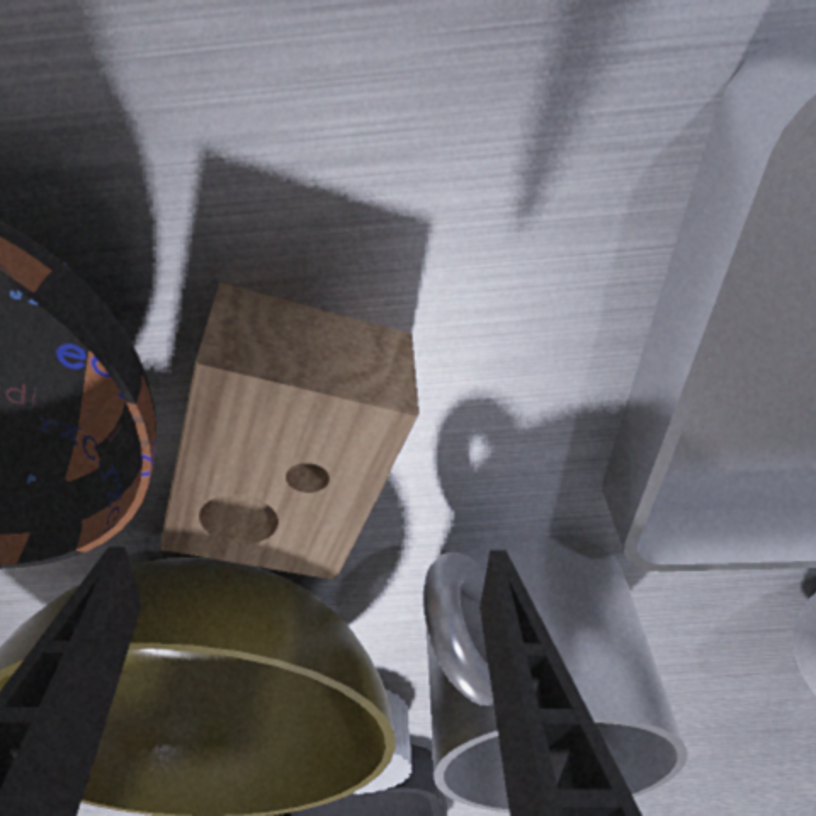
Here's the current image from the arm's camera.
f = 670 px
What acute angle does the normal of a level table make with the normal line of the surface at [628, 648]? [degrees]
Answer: About 89°
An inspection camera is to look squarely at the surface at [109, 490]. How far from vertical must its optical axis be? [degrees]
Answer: About 69°
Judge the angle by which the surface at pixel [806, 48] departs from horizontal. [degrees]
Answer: About 90°
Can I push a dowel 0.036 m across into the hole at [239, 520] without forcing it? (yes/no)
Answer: No
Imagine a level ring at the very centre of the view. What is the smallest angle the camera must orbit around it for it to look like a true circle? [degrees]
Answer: About 42°
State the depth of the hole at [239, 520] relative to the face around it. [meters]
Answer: About 0.006 m
